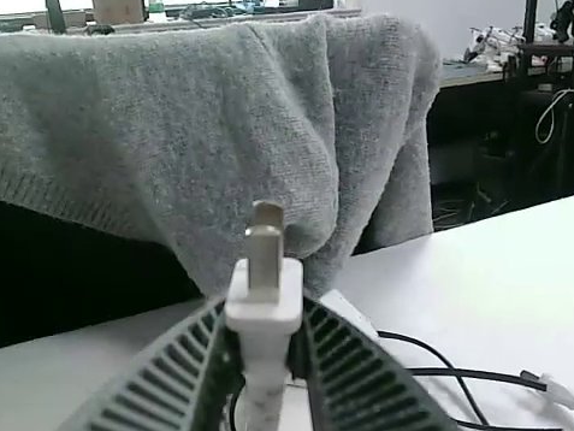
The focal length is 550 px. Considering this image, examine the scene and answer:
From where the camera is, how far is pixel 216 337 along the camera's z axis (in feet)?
0.362

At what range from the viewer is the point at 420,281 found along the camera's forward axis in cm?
46.7

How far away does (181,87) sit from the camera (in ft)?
1.227

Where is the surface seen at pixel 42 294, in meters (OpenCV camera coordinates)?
(-0.238, 0.077, 0.530)

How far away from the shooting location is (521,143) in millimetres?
1776

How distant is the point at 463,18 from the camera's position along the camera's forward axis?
275.8 cm

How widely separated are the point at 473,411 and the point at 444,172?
1.732 m

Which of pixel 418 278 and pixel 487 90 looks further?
pixel 487 90

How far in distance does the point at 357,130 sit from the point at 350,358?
0.356m

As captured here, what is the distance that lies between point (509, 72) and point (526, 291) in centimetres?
153.0

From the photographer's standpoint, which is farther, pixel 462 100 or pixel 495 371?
pixel 462 100

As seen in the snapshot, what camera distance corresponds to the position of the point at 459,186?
199.4 cm

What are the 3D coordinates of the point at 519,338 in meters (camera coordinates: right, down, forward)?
(0.163, 0.087, 0.394)

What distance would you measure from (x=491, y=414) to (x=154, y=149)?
27.7cm

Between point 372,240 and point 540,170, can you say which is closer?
point 372,240

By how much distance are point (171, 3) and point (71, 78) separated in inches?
89.82

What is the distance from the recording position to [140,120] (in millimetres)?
382

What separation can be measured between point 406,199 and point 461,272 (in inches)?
4.44

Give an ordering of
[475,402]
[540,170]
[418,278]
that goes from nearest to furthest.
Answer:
[475,402], [418,278], [540,170]

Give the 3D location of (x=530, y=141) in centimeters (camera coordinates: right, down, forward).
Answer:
(77.0, -23.5, 175.0)

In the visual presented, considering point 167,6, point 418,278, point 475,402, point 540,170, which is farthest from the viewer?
point 167,6

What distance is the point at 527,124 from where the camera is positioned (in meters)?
1.741

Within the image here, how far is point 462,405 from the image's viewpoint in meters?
0.338
